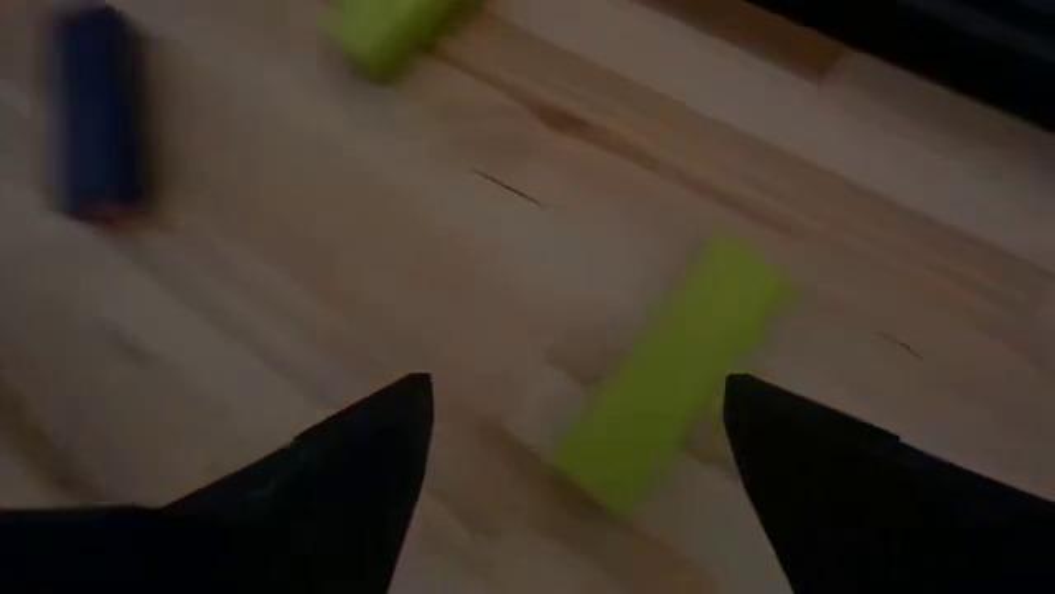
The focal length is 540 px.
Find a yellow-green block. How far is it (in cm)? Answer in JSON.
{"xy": [623, 443], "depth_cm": 13.5}
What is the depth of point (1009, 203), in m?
0.148
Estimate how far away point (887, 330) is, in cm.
14.5
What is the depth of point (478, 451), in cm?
15.3
